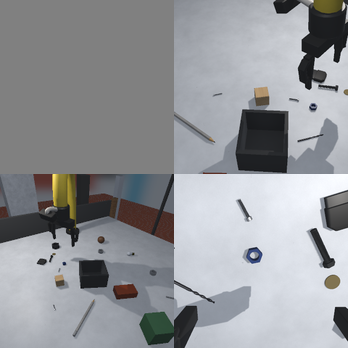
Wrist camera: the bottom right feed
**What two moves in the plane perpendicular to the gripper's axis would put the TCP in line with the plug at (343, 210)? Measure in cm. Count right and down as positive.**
8.5, -6.5

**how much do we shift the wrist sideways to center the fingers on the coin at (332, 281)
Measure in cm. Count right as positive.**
8.9

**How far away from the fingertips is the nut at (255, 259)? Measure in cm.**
11.0

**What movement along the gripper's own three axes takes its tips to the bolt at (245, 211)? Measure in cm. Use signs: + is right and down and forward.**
-1.7, -6.4, 10.6

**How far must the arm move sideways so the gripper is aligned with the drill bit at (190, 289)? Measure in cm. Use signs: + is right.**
-8.5

